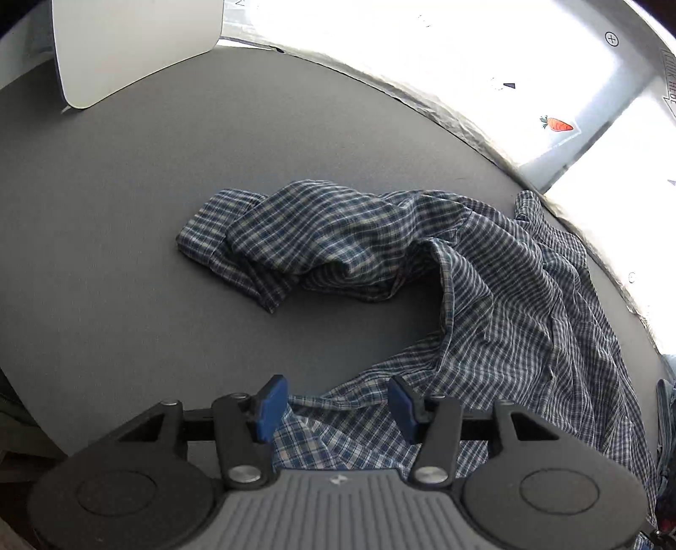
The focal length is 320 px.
the depth at the spot at (186, 66) (inches)? Return JSON. -> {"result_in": 15.5}
Give the depth of the spot at (145, 119) relative to the camera. Report lengths in inches. Return JSON. -> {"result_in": 12.2}
Camera distance of the spot at (214, 128) (inches)? Return JSON. -> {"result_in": 13.2}
Measure the spot at (388, 53) to the spot at (211, 336), straight line. Report lengths in inches. Return JSON. -> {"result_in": 25.6}
How far from the camera would you say the spot at (208, 101) is (inches)? Return JSON. -> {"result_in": 14.2}
How far apart, point to point, are the spot at (205, 325) and the spot at (145, 119) (inches)? Return JSON. -> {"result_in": 12.3}
depth from camera for the spot at (388, 53)
Report lengths in inches. Return JSON. -> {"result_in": 19.8}
